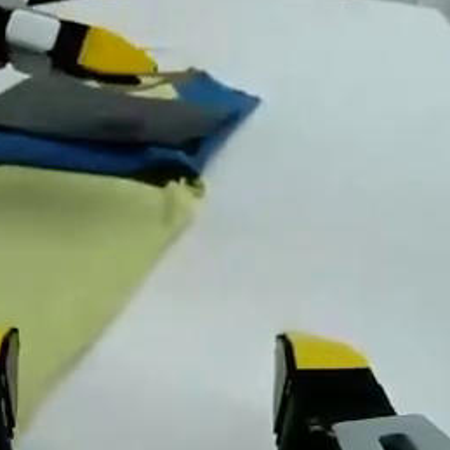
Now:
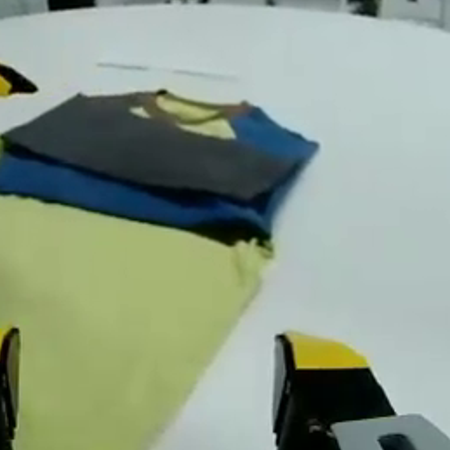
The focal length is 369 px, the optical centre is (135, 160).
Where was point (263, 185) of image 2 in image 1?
[196, 133]
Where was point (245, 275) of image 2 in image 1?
[175, 212]
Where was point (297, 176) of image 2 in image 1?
[235, 126]
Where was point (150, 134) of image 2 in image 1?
[98, 100]
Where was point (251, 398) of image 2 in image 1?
[173, 324]
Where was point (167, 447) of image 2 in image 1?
[87, 372]
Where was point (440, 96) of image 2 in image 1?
[396, 57]
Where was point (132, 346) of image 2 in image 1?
[61, 278]
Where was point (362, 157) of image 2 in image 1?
[305, 109]
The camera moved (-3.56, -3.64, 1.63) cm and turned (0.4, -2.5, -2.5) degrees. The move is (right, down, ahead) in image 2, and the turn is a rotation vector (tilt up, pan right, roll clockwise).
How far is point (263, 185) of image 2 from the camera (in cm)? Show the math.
Match in image 1: (196, 133)
Lens distortion: too large to triangulate
Estimated depth ≈ 27.1 cm
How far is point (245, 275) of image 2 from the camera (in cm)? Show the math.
Match in image 1: (175, 212)
Lens distortion: too large to triangulate
Estimated depth ≈ 21.8 cm
